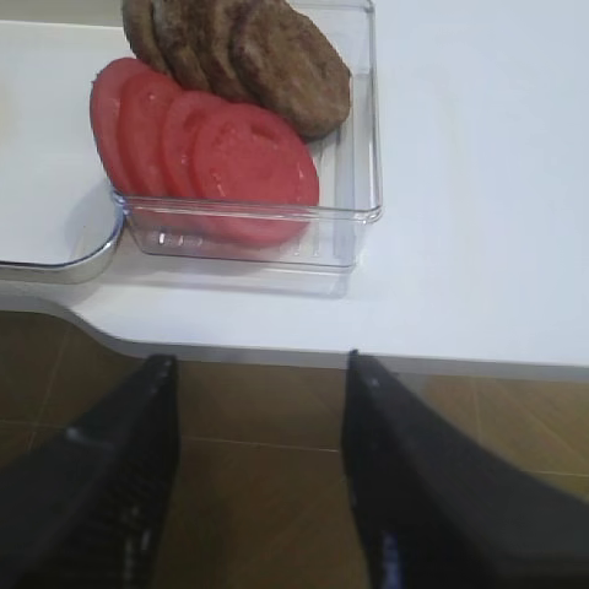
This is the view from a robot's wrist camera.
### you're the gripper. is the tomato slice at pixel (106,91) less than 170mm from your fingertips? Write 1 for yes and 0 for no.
0

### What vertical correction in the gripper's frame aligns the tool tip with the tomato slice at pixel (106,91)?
up by 44mm

